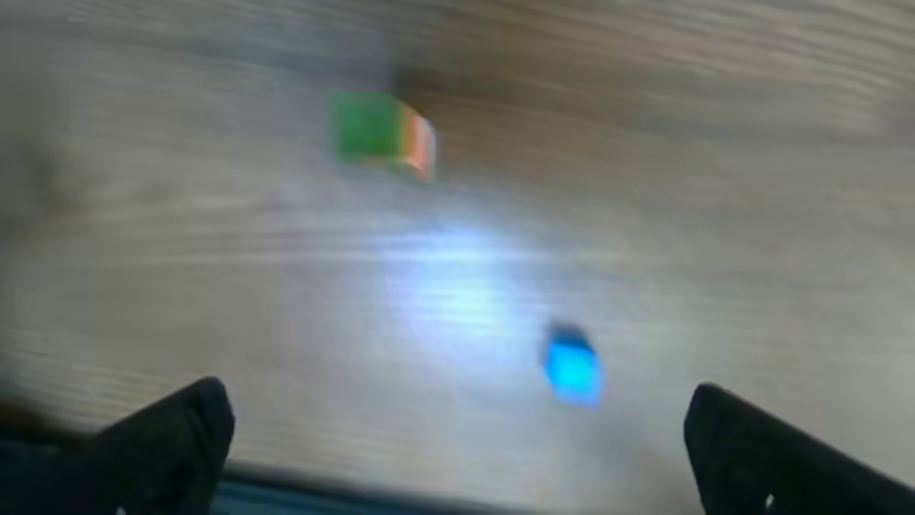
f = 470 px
Check whether the camera can see a green cube. Answer in JSON.
Answer:
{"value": true}
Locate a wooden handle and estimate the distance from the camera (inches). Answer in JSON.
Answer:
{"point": null, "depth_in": null}
Is a blue cube in the frame? Answer in JSON.
Answer:
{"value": true}
Where in the image can you see the tabletop? Answer in JSON.
Answer:
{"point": [172, 243]}
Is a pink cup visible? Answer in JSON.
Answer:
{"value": false}
